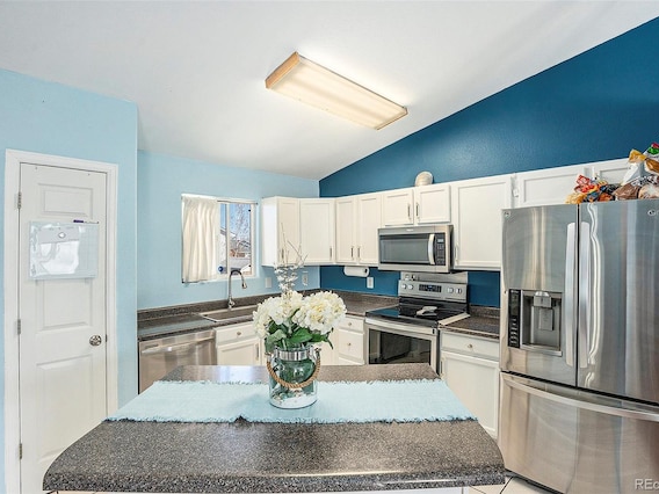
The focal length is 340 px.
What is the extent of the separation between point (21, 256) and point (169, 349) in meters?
1.16

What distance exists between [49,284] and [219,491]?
201 cm

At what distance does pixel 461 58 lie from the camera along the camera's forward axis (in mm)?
2481

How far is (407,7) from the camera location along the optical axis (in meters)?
1.97

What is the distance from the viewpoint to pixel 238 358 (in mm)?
3183

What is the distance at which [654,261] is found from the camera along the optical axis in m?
1.73

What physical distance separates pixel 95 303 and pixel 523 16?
3.43m

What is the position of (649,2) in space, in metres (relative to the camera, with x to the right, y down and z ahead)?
(2.09, -1.60, 2.16)

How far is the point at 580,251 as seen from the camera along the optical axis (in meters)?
1.97

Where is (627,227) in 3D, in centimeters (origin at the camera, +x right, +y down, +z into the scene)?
(164, -11, 182)

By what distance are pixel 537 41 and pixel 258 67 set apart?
6.64 feet

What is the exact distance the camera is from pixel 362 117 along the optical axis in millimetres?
3079

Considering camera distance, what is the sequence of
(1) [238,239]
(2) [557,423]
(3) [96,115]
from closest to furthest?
(2) [557,423] < (3) [96,115] < (1) [238,239]

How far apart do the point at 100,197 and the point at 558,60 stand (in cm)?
367

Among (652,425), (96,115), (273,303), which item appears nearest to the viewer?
(273,303)

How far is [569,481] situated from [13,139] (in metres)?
3.89

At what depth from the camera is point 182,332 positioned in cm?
282

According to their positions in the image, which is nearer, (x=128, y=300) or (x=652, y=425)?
(x=652, y=425)

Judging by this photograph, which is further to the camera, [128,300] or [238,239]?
[238,239]

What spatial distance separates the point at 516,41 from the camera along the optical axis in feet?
7.82

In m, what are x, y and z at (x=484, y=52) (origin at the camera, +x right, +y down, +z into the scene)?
(1.14, -1.42, 2.45)

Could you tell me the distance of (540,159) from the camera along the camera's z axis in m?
2.84

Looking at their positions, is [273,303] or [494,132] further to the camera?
[494,132]
